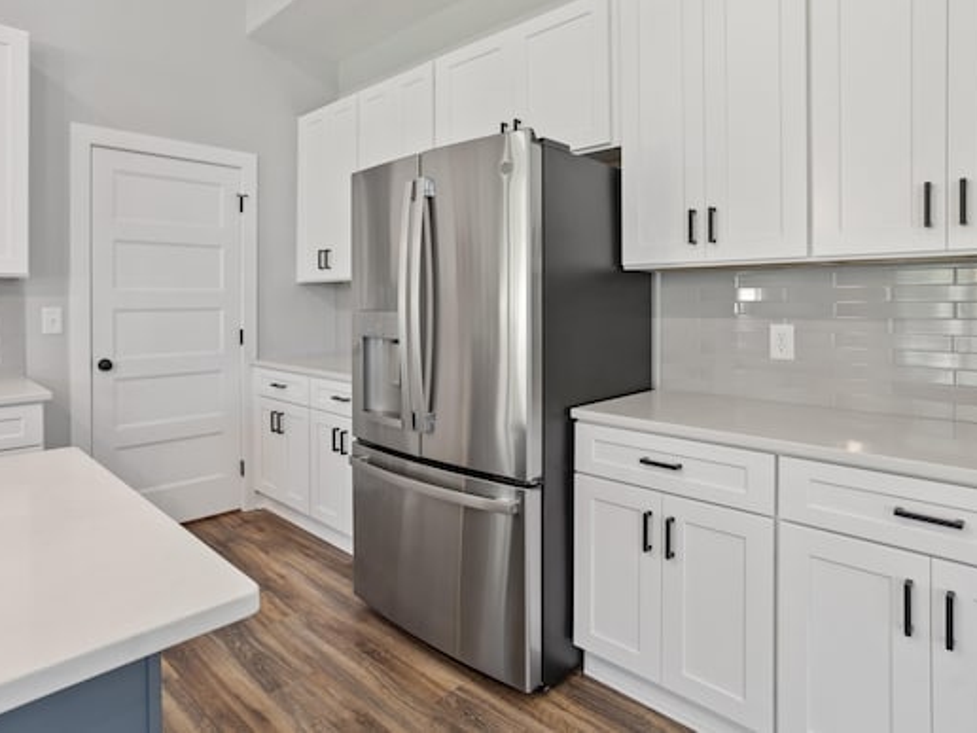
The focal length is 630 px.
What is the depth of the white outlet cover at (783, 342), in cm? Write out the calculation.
Edge pixels: (782, 323), (782, 361)
Physical span ≈ 13.4 cm
Span in pixels = 361 - 323 = 38 px
Depth = focal length · physical span / span in pixels = 630 · 13.4 / 38 = 222.2 cm
